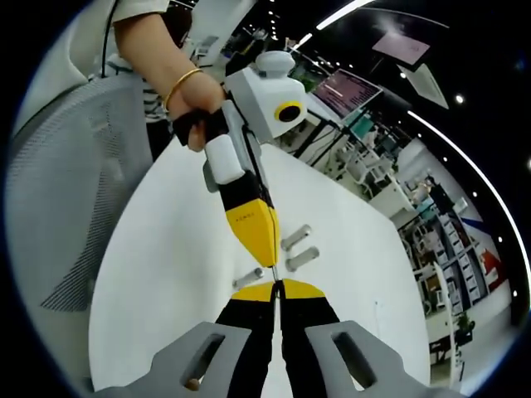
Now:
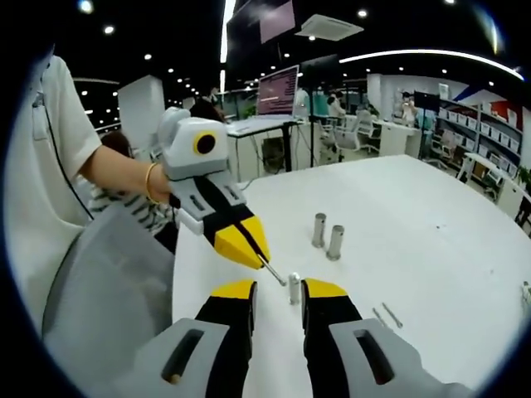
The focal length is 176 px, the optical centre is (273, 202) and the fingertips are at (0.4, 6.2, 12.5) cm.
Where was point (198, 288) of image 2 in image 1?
[160, 214]
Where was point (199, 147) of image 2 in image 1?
[283, 111]
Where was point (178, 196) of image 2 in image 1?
[229, 125]
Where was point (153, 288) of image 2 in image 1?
[110, 171]
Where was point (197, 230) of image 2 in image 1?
[225, 176]
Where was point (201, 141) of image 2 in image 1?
[290, 108]
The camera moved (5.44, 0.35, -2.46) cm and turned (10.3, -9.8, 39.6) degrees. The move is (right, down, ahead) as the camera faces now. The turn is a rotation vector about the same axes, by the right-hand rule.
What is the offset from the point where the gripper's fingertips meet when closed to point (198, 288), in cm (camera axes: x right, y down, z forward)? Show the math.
In image 1: (160, 214)
Lens distortion: large, but it mostly cancels out here
Without the rotation = (160, 214) rotated by (-10.3, 9.8, -39.6) degrees = (233, 301)
Parallax in x = 233 − 198 = 35 px
Pixels from centre = 233 − 273 = -40 px
Depth = (focal length × move right − pixels from centre × move ahead) / parallax = (176 × 5.44 − (-40) × (-2.46)) / 35 = (957.44 − 98.4) / 35 = 859.04 / 35 = 24.5 cm
Right of the camera ≈ -12.3 cm
Down from the camera ≈ 14.0 cm
Offset = (right, down, depth) − fingertips = (-12.3, 14.0, 24.5) − (0.4, 6.2, 12.5) = (-12.7, 7.8, 12.0) cm
Between the fingers? no
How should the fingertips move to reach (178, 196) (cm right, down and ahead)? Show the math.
In image 1: (229, 125)
Lens distortion: small
Without the rotation = (229, 125) rotated by (-10.3, 9.8, -39.6) degrees = (234, 192)
Parallax in x = 234 − 178 = 56 px
Pixels from centre = 234 − 273 = -39 px
Depth = (focal length × move right − pixels from centre × move ahead) / parallax = (176 × 5.44 − (-39) × (-2.46)) / 56 = (957.44 − 95.94) / 56 = 861.5 / 56 = 15.4 cm
Right of the camera ≈ -9.3 cm
Down from the camera ≈ -0.6 cm
Offset = (right, down, depth) − fingertips = (-9.3, -0.6, 15.4) − (0.4, 6.2, 12.5) = (-9.7, -6.8, 2.9) cm
Between the fingers? no
